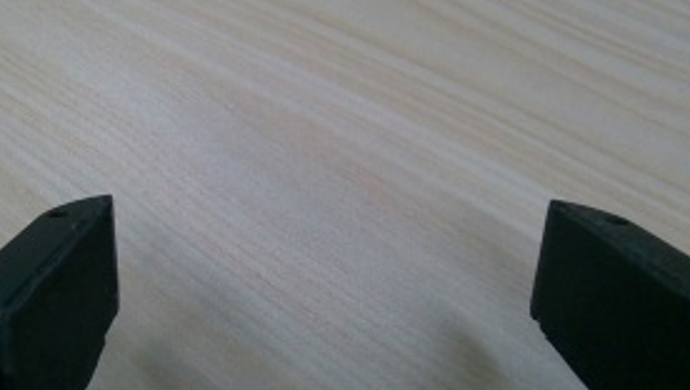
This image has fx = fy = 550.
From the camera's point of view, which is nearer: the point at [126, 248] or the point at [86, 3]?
point at [126, 248]

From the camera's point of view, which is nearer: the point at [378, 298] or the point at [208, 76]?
point at [378, 298]

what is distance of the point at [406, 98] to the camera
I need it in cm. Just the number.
15.0

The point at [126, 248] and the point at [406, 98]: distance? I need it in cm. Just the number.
8.3

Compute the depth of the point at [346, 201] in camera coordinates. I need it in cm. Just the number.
13.1

